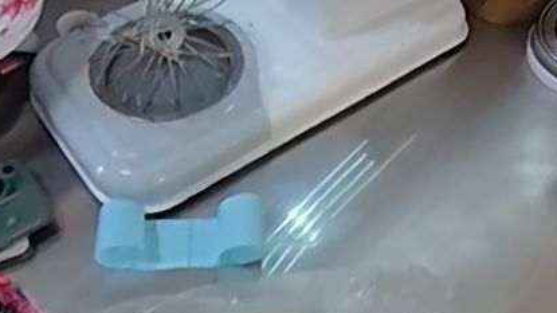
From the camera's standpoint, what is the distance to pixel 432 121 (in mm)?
1044

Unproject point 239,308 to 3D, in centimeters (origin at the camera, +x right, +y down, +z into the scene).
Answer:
(-2.9, 11.4, 58.6)

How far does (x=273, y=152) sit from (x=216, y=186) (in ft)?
0.194

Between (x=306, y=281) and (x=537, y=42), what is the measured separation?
355mm

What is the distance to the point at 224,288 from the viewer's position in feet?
1.955

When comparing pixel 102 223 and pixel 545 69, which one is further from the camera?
pixel 545 69

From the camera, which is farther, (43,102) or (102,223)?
(43,102)

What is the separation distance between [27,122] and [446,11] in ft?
1.461

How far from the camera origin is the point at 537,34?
0.755m

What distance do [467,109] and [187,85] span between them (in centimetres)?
48.8

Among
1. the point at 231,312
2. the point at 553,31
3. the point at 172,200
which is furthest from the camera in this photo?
the point at 553,31

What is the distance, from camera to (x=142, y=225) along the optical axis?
0.647 metres

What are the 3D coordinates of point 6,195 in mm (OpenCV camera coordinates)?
(-226, 32, 652)

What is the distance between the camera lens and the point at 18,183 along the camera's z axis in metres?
0.657

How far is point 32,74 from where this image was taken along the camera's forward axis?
2.405 ft

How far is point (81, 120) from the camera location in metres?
0.680

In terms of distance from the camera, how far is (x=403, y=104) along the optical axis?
39.48 inches

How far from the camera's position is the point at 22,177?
26.02 inches

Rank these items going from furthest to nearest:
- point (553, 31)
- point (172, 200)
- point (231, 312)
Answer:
point (553, 31), point (172, 200), point (231, 312)

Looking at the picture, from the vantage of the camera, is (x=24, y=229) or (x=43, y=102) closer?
(x=24, y=229)

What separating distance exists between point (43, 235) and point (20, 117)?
7.56 inches

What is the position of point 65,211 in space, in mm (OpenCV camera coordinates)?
(-214, 55, 785)

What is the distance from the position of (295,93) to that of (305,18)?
79mm
